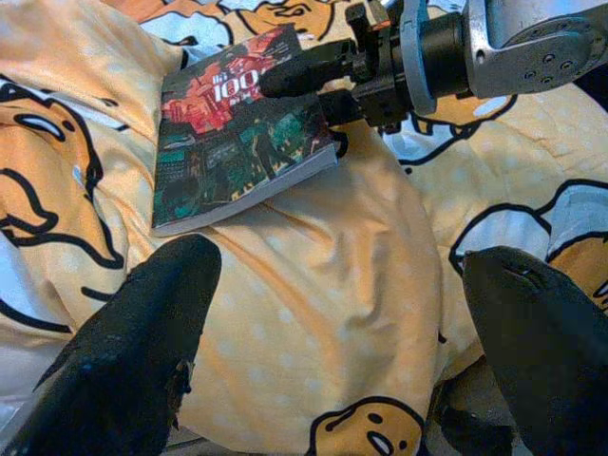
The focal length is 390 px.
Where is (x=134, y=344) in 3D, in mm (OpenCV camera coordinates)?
(-27, 18, 61)

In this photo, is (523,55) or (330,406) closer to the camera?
(523,55)

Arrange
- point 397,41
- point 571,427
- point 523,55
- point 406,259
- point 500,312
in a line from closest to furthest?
point 571,427, point 500,312, point 523,55, point 397,41, point 406,259

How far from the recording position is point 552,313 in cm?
6.9

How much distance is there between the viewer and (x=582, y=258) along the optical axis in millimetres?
362

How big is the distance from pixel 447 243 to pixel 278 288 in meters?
0.147

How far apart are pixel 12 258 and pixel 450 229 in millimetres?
318

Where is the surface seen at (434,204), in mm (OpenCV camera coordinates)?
(106, -20, 326)

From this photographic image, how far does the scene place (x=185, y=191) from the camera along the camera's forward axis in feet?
0.942

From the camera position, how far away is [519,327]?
7.7 centimetres

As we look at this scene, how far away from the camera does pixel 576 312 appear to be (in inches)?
2.67

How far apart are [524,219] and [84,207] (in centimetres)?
34.9

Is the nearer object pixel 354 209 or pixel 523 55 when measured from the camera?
pixel 523 55

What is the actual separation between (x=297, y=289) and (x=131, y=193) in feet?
0.480

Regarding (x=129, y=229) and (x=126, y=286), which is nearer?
(x=126, y=286)

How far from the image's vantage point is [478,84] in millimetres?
221

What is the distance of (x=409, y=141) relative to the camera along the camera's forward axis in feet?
1.160

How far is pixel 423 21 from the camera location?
235 millimetres

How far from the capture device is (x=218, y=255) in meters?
0.104

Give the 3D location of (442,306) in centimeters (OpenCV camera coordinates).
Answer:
(11.5, 6.6, 33.1)

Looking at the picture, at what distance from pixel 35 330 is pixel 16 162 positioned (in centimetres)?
11.3

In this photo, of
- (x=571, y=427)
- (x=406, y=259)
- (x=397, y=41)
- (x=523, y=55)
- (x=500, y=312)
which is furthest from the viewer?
(x=406, y=259)

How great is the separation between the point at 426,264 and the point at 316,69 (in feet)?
0.564
